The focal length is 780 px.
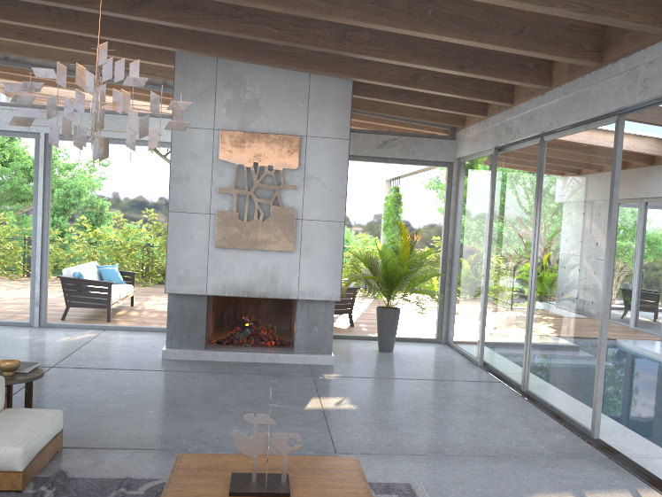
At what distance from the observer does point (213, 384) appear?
7929 mm

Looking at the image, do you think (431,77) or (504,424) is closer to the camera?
(504,424)

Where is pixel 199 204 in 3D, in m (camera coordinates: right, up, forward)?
(-1.51, 0.51, 9.15)

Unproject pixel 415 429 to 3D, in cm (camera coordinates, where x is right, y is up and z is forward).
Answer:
(72, -153, 658)

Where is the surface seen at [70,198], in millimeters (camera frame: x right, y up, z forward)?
(-3620, 684, 11133)

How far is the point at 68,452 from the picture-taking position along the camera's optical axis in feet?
18.1

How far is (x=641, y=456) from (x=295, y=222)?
4685 millimetres

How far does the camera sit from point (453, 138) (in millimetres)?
11500

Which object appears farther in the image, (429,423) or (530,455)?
(429,423)

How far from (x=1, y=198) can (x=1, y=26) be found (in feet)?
8.66

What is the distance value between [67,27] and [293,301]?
4.33 metres

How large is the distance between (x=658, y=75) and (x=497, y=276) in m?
4.32

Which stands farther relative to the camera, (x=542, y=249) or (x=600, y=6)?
(x=542, y=249)

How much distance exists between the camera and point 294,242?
9.22m

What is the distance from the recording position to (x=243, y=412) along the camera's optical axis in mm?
6869

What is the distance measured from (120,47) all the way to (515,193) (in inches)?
195

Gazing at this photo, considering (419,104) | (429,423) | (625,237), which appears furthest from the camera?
(625,237)

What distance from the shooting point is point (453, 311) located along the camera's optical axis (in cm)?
1130

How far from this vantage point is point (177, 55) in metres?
9.07

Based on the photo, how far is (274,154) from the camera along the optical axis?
9164mm

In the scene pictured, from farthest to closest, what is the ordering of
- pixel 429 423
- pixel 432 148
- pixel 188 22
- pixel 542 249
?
pixel 432 148 > pixel 542 249 > pixel 188 22 > pixel 429 423

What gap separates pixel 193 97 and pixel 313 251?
2222mm

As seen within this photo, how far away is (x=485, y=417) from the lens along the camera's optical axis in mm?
7101
